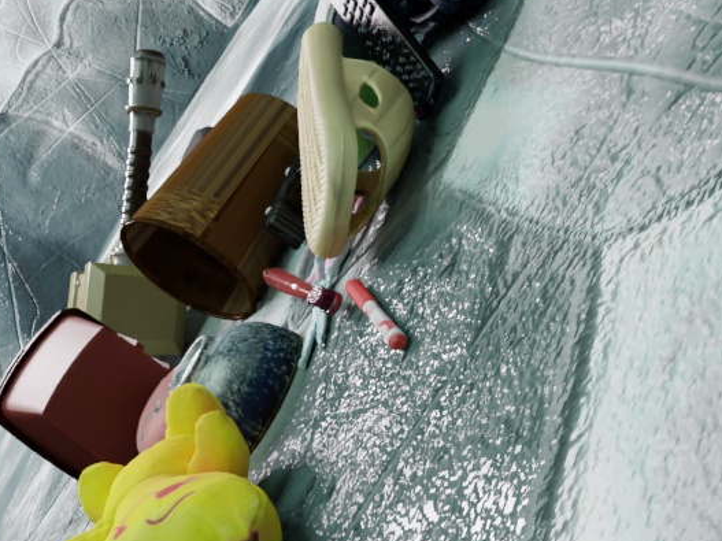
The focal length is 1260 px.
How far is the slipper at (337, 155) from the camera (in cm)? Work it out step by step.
Opposite edges: (323, 21), (336, 258)
Physical size across the line of sight ~ 17.1 cm
Apparent size = sqrt((336 - 323)**2 + (258 - 21)**2) = 237 px
Depth = focal length * physical size / apparent size = 1260 * 17.1 / 237 = 90.9 cm
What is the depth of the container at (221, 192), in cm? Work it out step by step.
Opposite edges: (295, 107), (144, 275)
Physical size across the line of sight ~ 20.0 cm
Apparent size = sqrt((295 - 144)**2 + (275 - 107)**2) = 226 px
Depth = focal length * physical size / apparent size = 1260 * 20.0 / 226 = 111.5 cm
